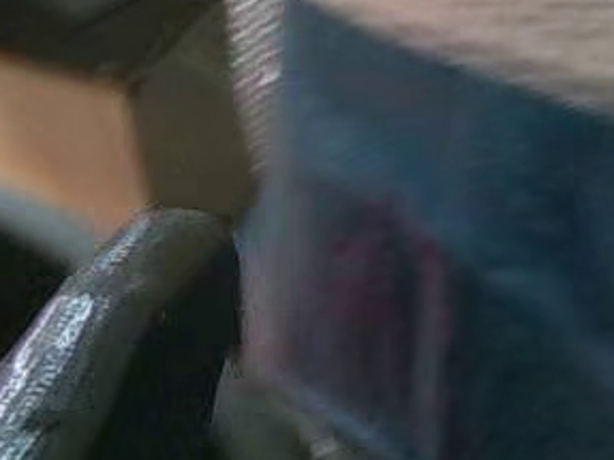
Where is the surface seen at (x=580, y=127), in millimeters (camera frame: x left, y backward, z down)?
(-77, -235, -29)

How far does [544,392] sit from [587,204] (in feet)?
0.293

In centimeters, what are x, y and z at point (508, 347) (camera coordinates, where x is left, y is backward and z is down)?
(-7.2, -30.8, 4.2)

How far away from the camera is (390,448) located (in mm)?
379

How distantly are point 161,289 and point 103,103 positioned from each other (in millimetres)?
427

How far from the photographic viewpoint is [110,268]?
0.275 feet

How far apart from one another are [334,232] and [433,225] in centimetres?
4.7

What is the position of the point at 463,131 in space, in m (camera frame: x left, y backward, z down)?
(-0.048, -0.260, -0.030)

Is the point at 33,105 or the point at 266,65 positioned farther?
the point at 33,105

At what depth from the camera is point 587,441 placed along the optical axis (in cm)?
31.9

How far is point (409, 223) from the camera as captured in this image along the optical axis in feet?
0.981

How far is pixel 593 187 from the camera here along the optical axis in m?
0.248

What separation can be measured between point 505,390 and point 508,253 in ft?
0.216

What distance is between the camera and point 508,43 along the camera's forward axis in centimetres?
22.5

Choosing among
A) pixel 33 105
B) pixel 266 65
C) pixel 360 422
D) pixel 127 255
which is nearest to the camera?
pixel 127 255

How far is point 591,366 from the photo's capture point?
29.5cm

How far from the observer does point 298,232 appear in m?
0.346

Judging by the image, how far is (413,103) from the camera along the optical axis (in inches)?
10.39

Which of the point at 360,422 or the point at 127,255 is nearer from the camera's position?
the point at 127,255

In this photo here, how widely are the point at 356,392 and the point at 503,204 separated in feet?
0.440

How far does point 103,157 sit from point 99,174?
1.5cm

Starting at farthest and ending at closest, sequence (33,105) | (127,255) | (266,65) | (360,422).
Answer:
(33,105), (360,422), (266,65), (127,255)
